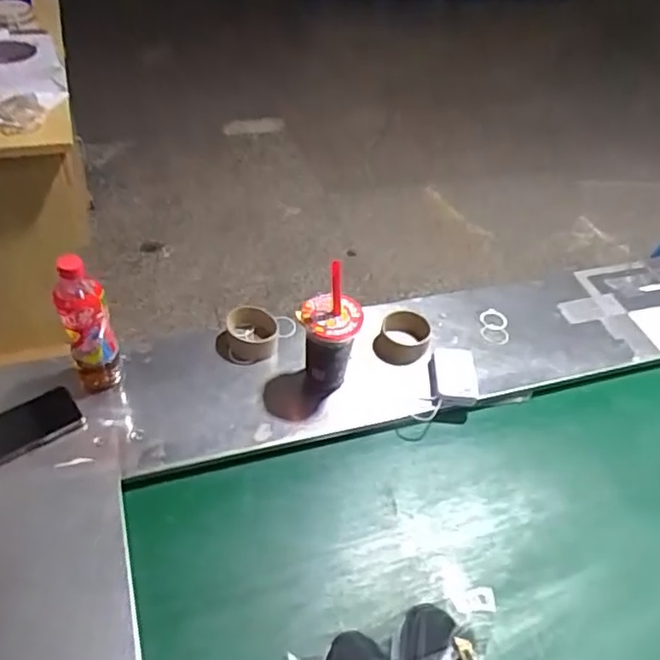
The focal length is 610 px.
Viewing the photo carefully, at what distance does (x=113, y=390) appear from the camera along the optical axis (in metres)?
0.922

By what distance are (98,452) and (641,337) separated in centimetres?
92.8

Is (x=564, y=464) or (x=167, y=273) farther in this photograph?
(x=167, y=273)

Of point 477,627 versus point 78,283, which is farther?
point 78,283

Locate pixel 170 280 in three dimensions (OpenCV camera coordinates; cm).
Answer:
(-54.8, -17.2, 210.9)

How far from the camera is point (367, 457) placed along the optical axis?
89.2 cm

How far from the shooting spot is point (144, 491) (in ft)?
2.683

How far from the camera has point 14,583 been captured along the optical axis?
72.1 centimetres

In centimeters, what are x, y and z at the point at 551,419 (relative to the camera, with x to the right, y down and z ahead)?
(35.3, 14.4, 97.6)

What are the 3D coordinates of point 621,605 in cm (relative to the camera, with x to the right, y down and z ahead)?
(36.8, 34.9, 77.4)

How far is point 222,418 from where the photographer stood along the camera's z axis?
2.917 feet

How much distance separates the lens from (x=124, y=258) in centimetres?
213.1

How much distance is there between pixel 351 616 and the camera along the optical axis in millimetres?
740

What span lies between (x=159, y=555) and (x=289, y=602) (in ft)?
0.564

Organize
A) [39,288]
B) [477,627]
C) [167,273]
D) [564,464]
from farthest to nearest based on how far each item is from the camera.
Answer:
[167,273] → [39,288] → [564,464] → [477,627]

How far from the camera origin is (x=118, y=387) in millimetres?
927

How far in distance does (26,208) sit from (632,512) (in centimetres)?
140.1

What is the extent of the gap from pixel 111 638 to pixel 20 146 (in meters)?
1.095

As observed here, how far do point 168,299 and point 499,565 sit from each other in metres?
1.536

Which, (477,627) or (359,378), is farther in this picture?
(359,378)

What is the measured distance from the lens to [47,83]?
4.678 ft

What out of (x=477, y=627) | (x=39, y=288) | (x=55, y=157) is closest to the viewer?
(x=477, y=627)

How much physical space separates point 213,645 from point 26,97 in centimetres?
120.0
